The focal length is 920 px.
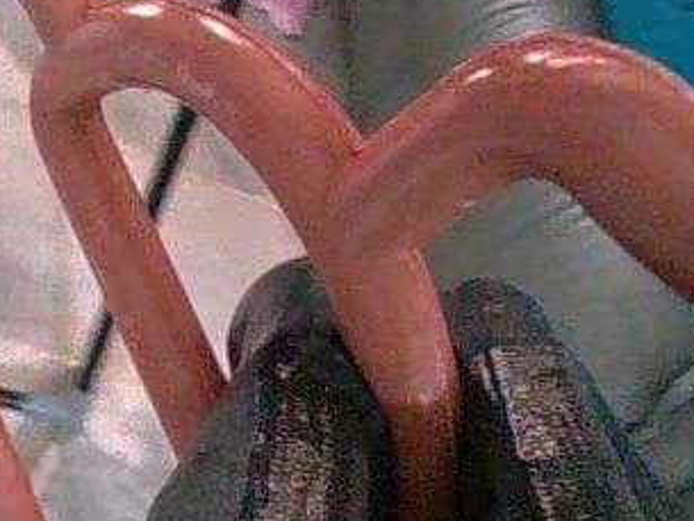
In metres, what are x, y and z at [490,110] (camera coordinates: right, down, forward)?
(0.009, -0.010, 0.061)

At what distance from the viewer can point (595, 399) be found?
7.2 cm

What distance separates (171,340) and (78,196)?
0.71 inches

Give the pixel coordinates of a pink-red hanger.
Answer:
[80,73]

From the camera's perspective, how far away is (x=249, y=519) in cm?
6.0

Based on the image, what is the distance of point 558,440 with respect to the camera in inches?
2.63

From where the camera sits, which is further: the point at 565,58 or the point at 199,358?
the point at 199,358

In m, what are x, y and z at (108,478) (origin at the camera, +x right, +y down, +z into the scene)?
(-0.219, 0.200, 0.830)

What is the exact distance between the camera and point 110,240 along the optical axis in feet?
0.302

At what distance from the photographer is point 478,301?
8.2cm

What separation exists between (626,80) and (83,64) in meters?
0.049

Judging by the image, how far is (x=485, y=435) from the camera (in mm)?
69

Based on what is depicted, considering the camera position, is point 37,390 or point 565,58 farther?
point 37,390

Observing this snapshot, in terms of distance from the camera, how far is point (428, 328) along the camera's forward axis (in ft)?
0.233

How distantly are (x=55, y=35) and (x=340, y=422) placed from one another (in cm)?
4.7

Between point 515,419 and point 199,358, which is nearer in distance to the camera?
point 515,419

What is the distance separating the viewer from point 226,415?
0.068 m
